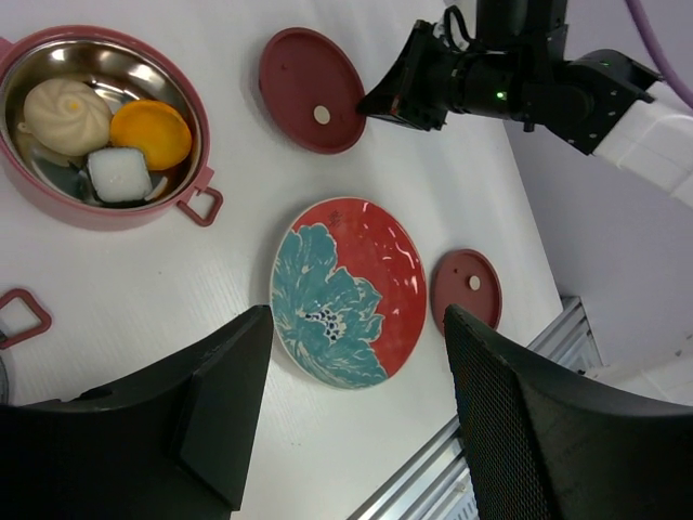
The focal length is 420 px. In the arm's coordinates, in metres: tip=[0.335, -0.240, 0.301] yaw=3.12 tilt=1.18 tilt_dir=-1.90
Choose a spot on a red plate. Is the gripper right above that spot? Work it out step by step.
Red plate: at (311, 89)
Where the gripper would land: (172, 335)
Error right in the picture ≈ 0.122 m
Error up in the picture ≈ 0.280 m
Picture right, in the arm's axes = (cos(yaw), sin(yaw)) = (cos(3.12), sin(3.12)) = (-1.000, 0.022)
Picture up, in the arm's axes = (-sin(yaw), cos(yaw)) = (-0.022, -1.000)
Move = error right × picture right + error up × picture up = 0.122 × (-1.000, 0.022) + 0.280 × (-0.022, -1.000) = (-0.128, -0.277) m
Goal = tip + move = (0.335, -0.240) + (-0.128, -0.277) = (0.207, -0.517) m
Length of the move = √((-0.128)² + (-0.277)²) = 0.305 m
Lined up (within 0.02 m)? 0.305 ≥ 0.02, so no
